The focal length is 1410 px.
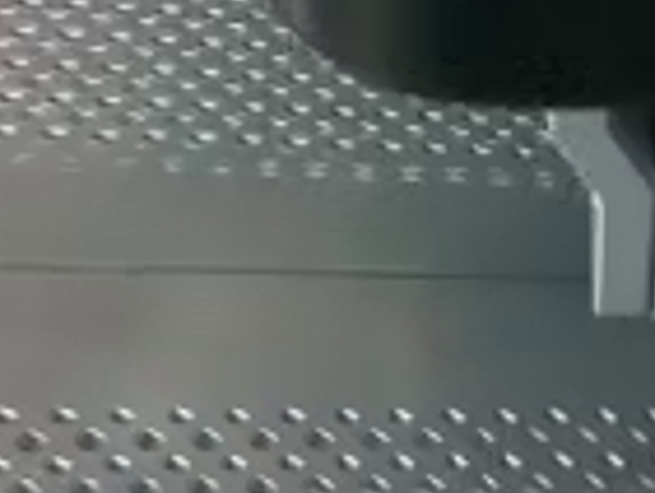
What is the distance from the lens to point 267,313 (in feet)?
1.847

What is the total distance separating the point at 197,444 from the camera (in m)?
0.527

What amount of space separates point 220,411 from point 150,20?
0.702 feet

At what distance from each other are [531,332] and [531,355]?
0.011 m

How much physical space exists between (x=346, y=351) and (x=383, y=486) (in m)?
0.060

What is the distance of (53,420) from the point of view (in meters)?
0.528

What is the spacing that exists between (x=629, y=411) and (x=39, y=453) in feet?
0.712

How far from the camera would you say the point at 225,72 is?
0.647 meters

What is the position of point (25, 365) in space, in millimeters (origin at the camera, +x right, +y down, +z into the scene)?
(-109, 43, 543)

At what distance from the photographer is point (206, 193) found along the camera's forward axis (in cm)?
60.1

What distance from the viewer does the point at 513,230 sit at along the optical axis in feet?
1.957

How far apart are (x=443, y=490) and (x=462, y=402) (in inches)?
1.56

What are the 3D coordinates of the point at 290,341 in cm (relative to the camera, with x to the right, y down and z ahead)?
(-1.4, 3.7, 55.5)

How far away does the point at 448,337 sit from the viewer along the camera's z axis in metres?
0.560

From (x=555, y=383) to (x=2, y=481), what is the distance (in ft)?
0.666

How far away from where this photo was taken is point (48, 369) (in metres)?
0.541

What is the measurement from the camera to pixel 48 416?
52.9cm

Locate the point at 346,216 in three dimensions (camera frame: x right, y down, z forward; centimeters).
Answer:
(0.8, -1.3, 59.6)
